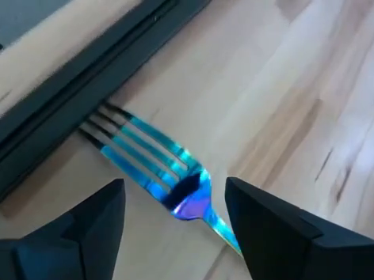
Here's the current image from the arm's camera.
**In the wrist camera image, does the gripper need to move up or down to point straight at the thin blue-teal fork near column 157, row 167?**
up

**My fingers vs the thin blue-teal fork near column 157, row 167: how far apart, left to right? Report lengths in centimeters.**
0.8 left

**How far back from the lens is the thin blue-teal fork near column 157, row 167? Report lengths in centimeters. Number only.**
10.7

